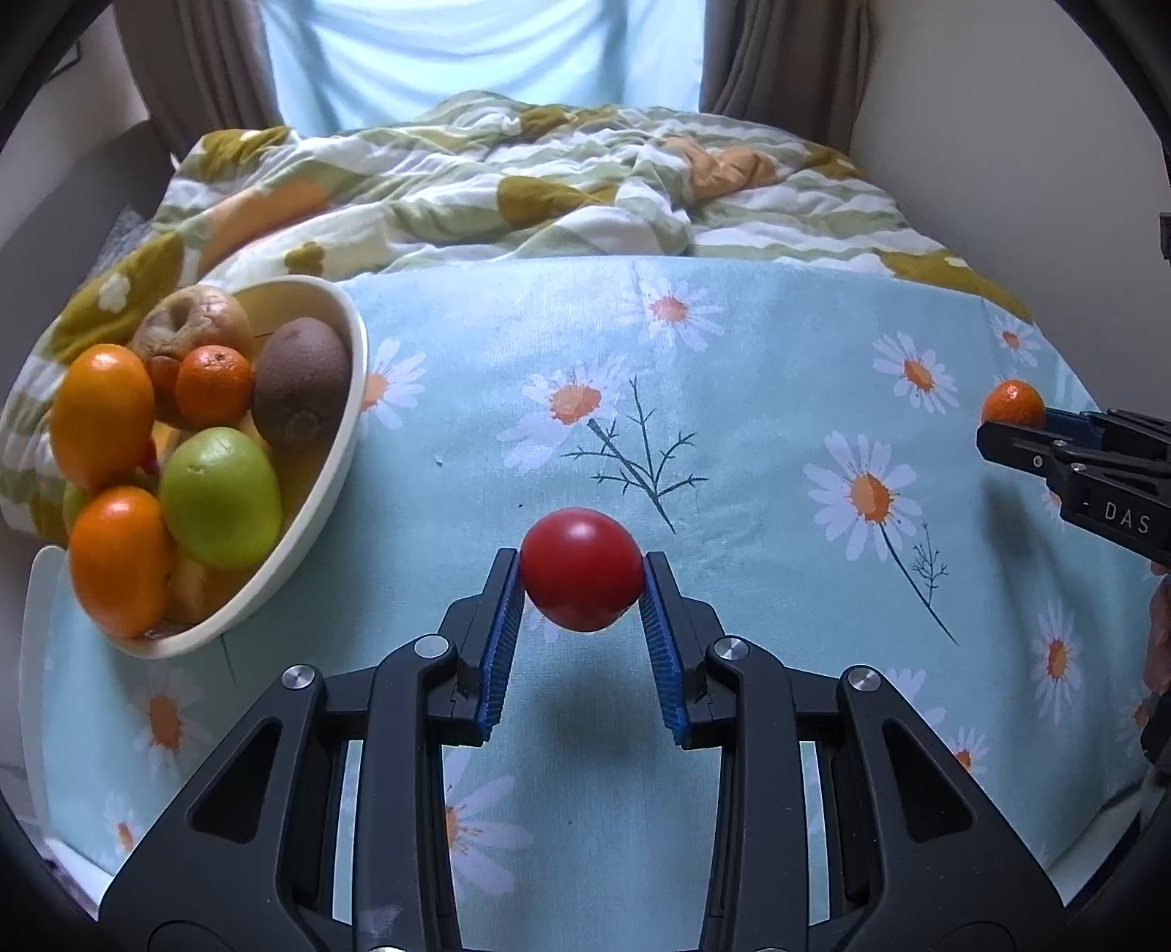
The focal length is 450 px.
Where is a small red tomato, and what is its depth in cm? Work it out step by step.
Location: (582, 568)
Edges: (539, 519), (622, 614)
Apparent size = sqrt((622 - 539)^2 + (614 - 519)^2) = 126 px
Actual size ≈ 3.1 cm
Depth = focal length * actual size / apparent size = 450 * 3.1 / 126 = 11.1 cm
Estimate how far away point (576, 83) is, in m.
1.02
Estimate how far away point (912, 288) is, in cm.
24.4
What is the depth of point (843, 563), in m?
0.15
